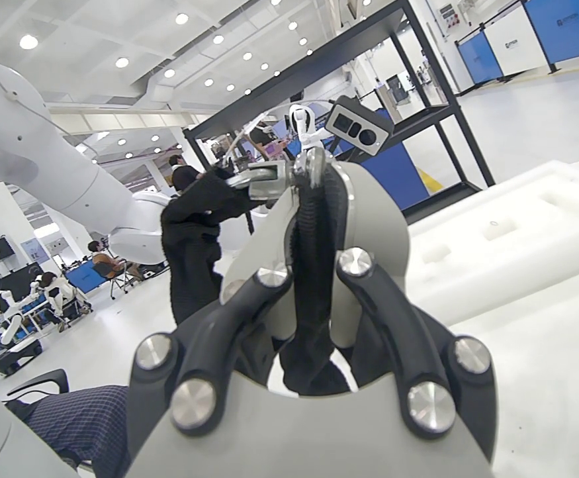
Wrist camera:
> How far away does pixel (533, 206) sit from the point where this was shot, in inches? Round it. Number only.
15
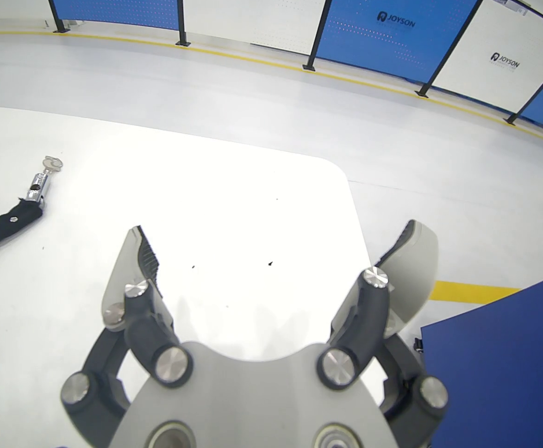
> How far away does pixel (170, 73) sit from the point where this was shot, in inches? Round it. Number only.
72
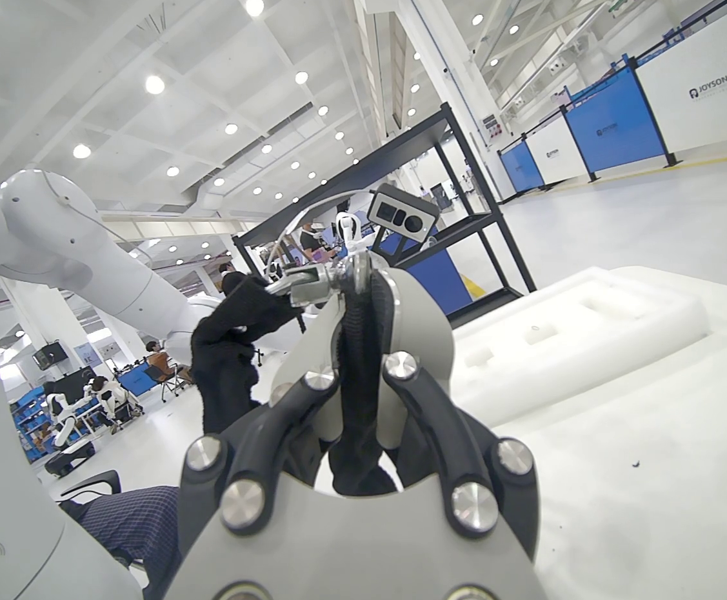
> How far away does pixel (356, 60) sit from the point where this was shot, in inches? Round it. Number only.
200
